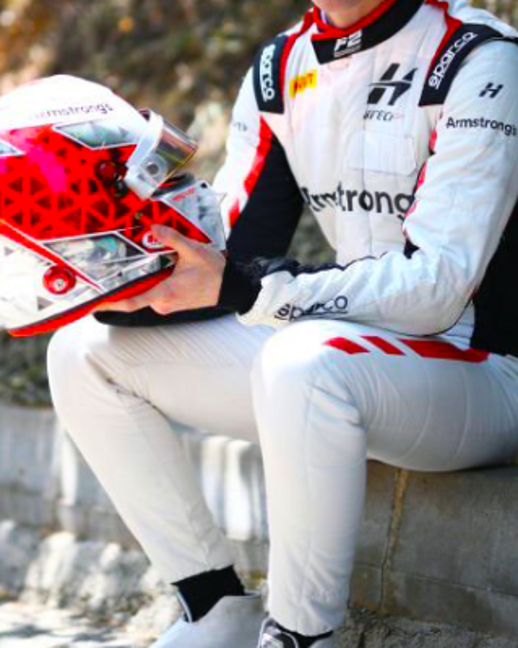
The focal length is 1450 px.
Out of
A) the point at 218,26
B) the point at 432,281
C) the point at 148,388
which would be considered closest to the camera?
the point at 432,281

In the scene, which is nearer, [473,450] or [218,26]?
[473,450]

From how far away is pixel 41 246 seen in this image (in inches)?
113

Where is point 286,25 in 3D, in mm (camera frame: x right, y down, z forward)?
(132, -1427, 6884)

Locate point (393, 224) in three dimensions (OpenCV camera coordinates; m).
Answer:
(0.31, -0.23, 3.32)

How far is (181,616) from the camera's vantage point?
362 cm

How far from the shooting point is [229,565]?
3496mm

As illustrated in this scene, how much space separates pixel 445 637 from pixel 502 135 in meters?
1.13

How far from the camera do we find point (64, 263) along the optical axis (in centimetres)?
287

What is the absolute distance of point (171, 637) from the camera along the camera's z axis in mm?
3413

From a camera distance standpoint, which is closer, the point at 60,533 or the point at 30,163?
the point at 30,163

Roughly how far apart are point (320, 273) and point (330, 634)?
74 centimetres

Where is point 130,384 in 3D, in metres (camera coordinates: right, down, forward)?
(-0.30, 0.14, 3.40)

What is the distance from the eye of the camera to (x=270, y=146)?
11.8 ft

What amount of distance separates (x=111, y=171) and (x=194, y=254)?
0.81ft

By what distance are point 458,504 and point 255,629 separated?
1.92ft

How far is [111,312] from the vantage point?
332cm

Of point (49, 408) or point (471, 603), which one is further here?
point (49, 408)

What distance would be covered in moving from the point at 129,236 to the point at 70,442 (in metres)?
1.85

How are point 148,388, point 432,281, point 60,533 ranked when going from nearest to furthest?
point 432,281
point 148,388
point 60,533

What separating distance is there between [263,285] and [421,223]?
34 centimetres

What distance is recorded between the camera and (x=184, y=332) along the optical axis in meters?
3.37

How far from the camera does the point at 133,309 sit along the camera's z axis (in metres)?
3.00
